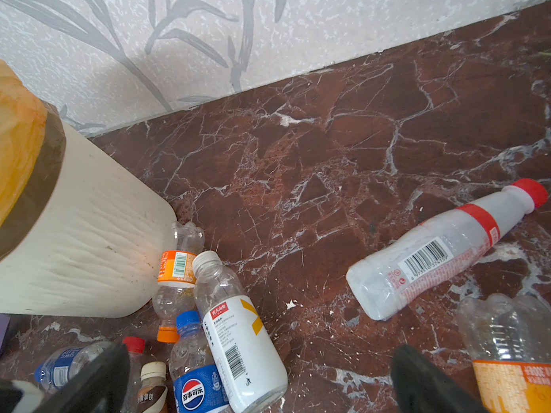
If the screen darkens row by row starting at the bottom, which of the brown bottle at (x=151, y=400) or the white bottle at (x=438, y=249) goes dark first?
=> the brown bottle
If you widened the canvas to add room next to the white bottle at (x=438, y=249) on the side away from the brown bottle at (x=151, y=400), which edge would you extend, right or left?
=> right
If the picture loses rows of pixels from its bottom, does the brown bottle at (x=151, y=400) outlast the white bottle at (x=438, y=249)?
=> no
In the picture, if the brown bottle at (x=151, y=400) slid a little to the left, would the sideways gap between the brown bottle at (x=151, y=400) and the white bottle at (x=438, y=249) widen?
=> yes
